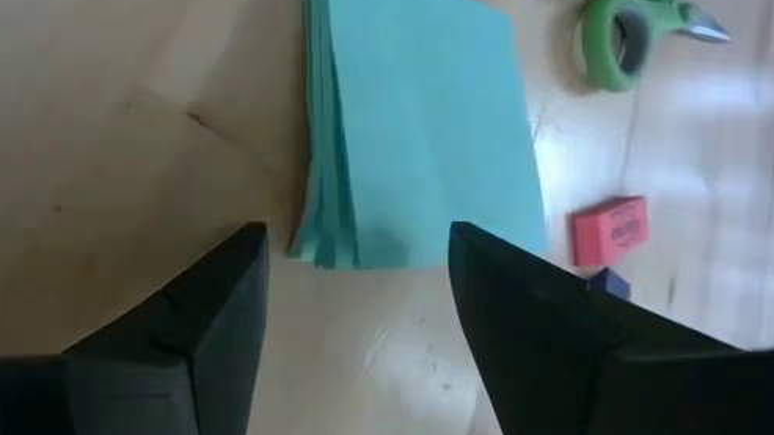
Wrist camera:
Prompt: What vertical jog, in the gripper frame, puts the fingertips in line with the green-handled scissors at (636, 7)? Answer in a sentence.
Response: Relative to where the jaws point in the wrist view, the green-handled scissors at (636, 7) are 3.9 cm up.

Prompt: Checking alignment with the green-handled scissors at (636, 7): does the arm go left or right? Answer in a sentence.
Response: The lateral correction needed for the green-handled scissors at (636, 7) is to the right.

